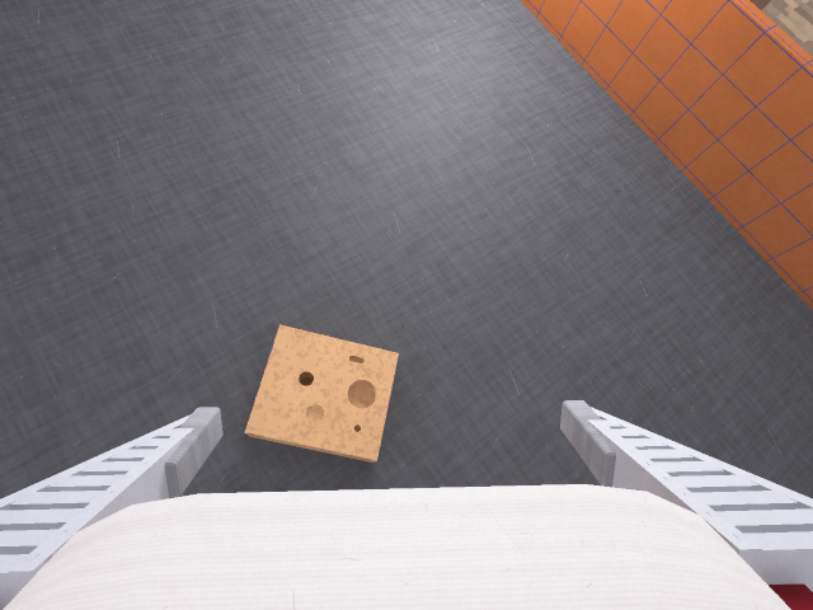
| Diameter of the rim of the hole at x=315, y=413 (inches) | 0.5 |
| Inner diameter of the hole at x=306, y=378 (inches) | 0.4 |
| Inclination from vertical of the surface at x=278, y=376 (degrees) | 90 |
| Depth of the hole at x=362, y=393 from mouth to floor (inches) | 0.4 |
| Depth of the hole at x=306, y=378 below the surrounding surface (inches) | 0.8 |
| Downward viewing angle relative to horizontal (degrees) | 65 |
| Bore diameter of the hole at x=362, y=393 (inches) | 0.9 |
